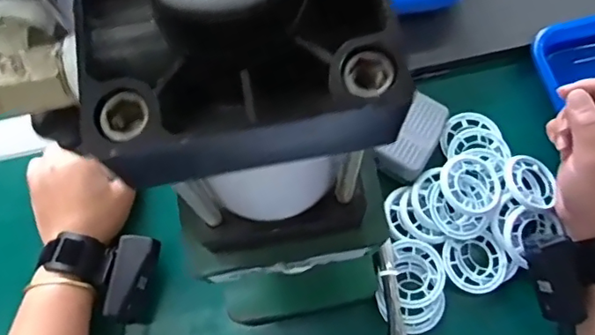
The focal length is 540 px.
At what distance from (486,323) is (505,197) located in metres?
0.11

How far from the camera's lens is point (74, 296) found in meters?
0.43

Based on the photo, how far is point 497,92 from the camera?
0.56 m

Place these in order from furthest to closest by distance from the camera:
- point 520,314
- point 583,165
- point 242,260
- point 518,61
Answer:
point 518,61, point 520,314, point 583,165, point 242,260

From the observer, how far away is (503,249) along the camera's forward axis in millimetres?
484

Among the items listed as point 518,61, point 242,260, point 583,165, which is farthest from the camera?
point 518,61

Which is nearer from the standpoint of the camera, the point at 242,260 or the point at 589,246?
the point at 242,260

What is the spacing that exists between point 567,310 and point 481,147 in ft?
0.53

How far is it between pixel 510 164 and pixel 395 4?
0.616 ft

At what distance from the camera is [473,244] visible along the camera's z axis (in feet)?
1.61

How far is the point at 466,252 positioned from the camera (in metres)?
0.49

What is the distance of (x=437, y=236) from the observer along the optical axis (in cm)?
48.4

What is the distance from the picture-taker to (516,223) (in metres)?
0.49

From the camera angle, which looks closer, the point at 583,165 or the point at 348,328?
the point at 583,165

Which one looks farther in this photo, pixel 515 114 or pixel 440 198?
pixel 515 114

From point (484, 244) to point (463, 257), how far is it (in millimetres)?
22

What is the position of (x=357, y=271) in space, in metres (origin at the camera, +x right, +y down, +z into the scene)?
(0.049, 0.086, 0.445)

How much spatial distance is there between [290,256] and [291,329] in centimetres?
25.6

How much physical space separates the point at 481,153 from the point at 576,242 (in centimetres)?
11.9

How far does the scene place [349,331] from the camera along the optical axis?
18.81 inches

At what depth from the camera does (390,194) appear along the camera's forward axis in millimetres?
508

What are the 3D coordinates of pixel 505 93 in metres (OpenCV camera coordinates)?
(0.214, -0.075, 0.557)

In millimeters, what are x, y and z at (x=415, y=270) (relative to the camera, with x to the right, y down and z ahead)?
(105, 91, 482)
